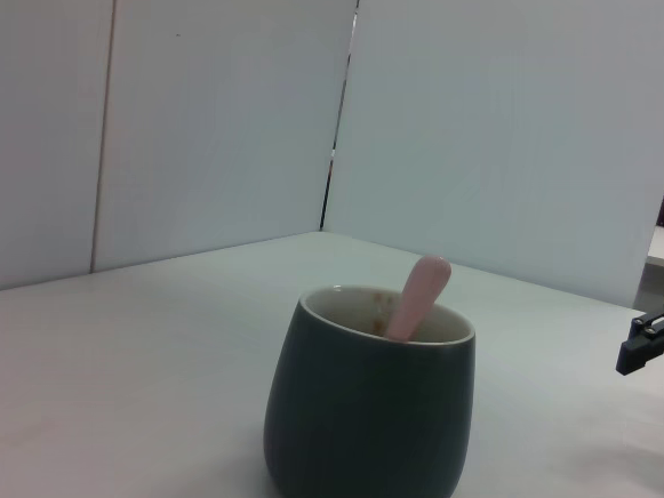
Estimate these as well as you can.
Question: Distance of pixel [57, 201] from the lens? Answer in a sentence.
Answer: The scene depth at pixel [57, 201] is 54.4 cm.

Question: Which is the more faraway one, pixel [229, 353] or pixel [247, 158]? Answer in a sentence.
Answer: Of pixel [229, 353] and pixel [247, 158], the camera is farther from pixel [247, 158].

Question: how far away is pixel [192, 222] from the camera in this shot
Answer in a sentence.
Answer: Seen from the camera, pixel [192, 222] lies at a depth of 69.5 cm.

